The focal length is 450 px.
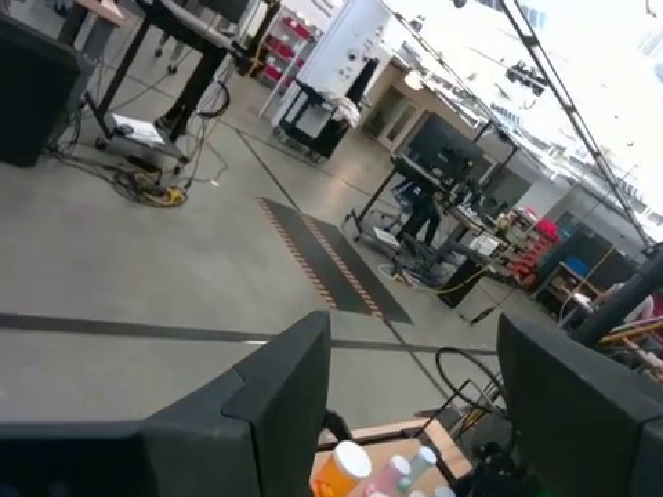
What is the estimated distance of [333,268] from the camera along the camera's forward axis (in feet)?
11.927

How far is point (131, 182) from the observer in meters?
2.828

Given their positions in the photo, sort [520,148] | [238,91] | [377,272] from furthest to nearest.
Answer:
1. [238,91]
2. [520,148]
3. [377,272]

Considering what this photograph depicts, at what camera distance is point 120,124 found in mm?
3124

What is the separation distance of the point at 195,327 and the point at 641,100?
4.656m

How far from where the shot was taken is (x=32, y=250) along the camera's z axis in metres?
1.901

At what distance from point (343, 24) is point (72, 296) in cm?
457.1

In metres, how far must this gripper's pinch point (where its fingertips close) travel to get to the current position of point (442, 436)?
0.790

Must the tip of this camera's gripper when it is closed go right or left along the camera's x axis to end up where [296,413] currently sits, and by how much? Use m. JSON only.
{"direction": "left", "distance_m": 0.026}

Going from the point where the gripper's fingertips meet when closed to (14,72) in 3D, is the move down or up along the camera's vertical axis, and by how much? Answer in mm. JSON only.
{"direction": "up", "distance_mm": 793}

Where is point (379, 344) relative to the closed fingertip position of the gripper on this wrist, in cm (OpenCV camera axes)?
(30.6, 62.6, 288.6)

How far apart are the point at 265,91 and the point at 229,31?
3.705 metres

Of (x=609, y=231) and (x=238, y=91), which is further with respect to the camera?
(x=238, y=91)

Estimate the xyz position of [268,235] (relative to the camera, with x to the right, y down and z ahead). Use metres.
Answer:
(-0.458, -0.097, 3.402)

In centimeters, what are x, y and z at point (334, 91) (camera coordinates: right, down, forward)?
(5.5, -192.9, 553.6)

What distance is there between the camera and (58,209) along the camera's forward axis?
7.293 ft

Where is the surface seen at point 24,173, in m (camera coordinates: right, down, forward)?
(-1.479, -0.364, 2.306)

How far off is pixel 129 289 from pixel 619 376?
2.182 m

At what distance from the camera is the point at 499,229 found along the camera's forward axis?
4.647 metres

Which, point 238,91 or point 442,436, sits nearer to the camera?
point 442,436

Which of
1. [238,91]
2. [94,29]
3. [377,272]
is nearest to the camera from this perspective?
[94,29]

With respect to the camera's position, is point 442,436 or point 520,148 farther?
point 520,148

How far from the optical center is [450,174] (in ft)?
14.090

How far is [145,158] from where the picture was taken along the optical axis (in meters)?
3.171

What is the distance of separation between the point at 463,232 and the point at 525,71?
2.092 m

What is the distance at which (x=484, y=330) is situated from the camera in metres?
4.606

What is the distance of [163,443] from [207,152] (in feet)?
14.182
